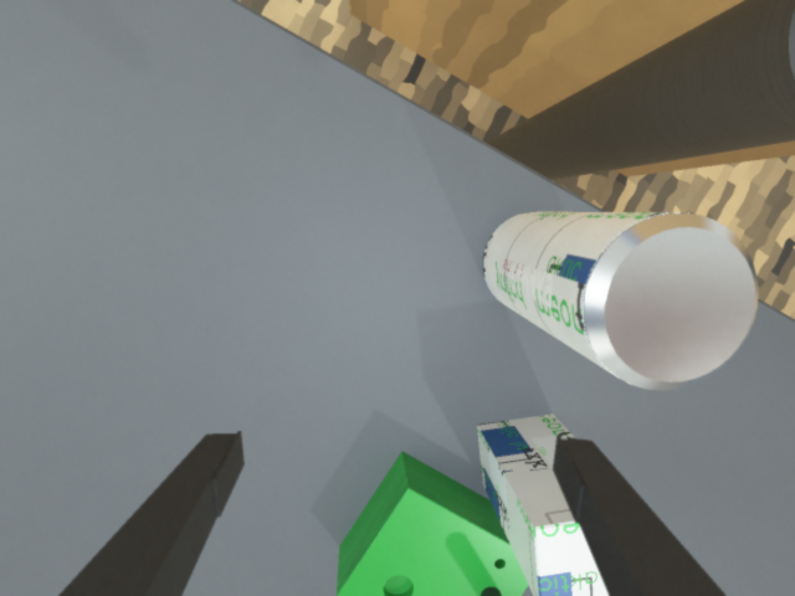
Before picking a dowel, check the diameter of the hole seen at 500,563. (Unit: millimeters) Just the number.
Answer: 6
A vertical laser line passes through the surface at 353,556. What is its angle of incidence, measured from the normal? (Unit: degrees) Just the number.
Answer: 90
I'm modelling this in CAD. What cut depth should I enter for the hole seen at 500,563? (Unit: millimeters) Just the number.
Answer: 6
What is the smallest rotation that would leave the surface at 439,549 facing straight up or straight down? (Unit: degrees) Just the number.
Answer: 0
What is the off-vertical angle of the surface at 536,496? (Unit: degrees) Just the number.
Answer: 0
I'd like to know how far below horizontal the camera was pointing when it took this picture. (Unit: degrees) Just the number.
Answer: 80
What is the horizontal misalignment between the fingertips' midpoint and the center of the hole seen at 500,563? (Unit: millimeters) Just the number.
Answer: 138
